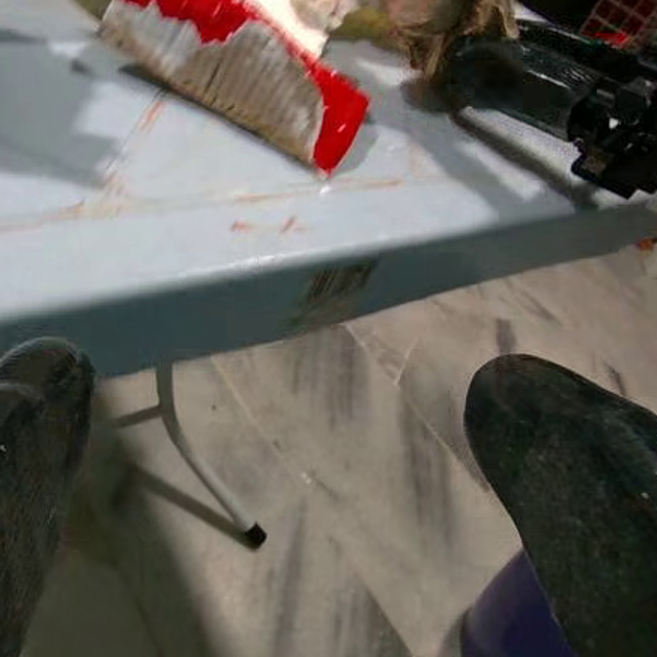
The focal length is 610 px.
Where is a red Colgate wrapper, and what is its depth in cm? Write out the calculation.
Position in the image: (190, 20)
Edges: (207, 105), (269, 15)
Size in pixels = sqrt((269 - 207)^2 + (105 - 15)^2) = 109 px
True size ≈ 4.2 cm
Distance = focal length * true size / size in pixels = 610 * 4.2 / 109 = 23.5 cm
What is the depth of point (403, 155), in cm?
25.8
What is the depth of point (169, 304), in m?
0.174
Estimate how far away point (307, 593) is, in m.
0.917
